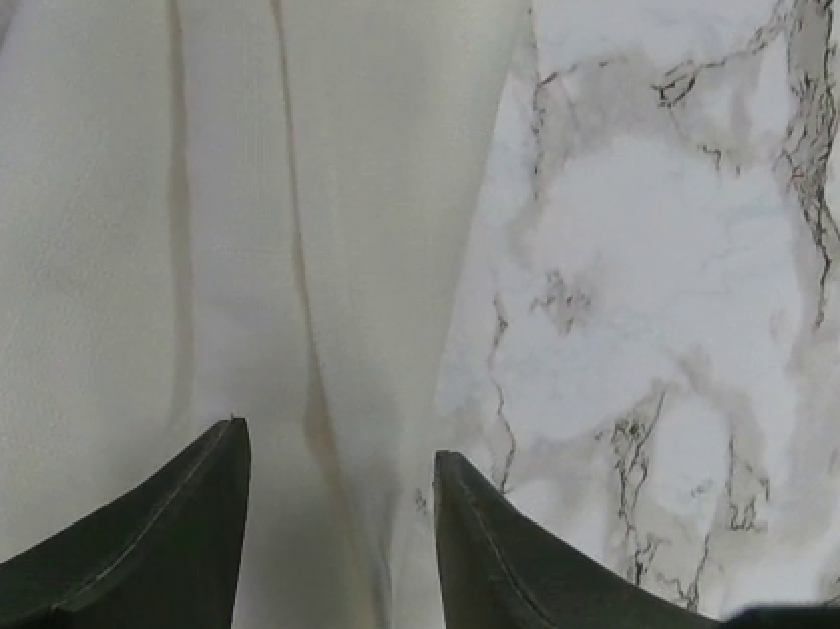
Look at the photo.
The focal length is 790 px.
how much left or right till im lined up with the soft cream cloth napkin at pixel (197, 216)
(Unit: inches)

Left: 1.0 in

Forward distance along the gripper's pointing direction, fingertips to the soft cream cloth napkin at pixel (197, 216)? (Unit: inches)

1.5 in

